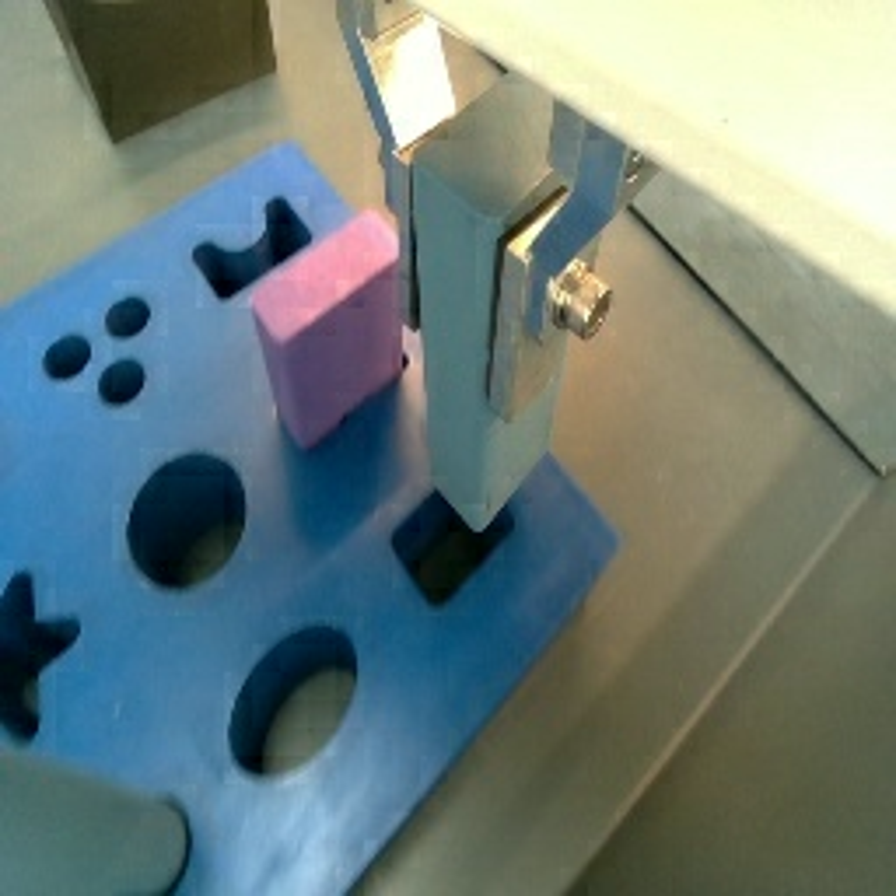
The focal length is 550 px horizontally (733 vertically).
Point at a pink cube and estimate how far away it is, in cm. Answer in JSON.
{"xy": [327, 323], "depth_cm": 18.5}
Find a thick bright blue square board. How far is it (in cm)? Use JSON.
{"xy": [166, 687], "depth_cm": 18.0}
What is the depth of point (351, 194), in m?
0.349
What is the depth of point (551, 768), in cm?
22.4
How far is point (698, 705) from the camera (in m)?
0.238
